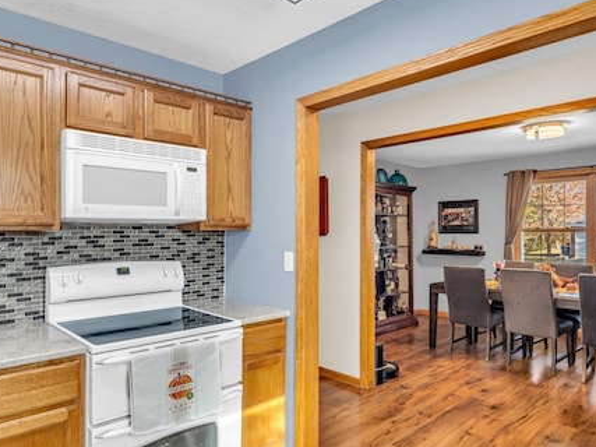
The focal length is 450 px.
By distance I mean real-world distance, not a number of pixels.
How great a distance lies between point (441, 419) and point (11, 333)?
279 centimetres

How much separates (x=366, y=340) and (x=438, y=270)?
12.2 feet

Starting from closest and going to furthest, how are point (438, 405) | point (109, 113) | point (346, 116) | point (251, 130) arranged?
point (109, 113)
point (251, 130)
point (438, 405)
point (346, 116)

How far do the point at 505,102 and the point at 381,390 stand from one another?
2.45m

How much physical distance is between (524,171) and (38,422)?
21.6 feet

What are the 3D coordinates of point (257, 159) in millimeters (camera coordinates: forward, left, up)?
(2785, 258, 393)

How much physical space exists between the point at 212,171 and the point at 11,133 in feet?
3.43

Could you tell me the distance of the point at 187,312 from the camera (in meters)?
2.53

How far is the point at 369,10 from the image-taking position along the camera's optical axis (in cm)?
220

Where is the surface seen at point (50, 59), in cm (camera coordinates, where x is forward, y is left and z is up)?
(205, 116, 77)

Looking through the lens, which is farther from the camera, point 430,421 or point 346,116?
point 346,116

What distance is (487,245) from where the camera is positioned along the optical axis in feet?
22.6

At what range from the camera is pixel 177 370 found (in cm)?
199

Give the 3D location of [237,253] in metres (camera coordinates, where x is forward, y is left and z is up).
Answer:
(2.93, 0.40, -0.20)

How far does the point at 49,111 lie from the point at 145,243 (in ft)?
3.07

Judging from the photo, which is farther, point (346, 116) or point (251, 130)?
point (346, 116)

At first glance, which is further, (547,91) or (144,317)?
(547,91)

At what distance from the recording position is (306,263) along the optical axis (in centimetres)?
249

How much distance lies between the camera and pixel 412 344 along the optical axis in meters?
5.36

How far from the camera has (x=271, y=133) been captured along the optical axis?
2700 millimetres

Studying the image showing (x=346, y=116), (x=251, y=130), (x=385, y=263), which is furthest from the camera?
(x=385, y=263)

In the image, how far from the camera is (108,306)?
7.72 ft

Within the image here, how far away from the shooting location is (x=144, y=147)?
7.54ft
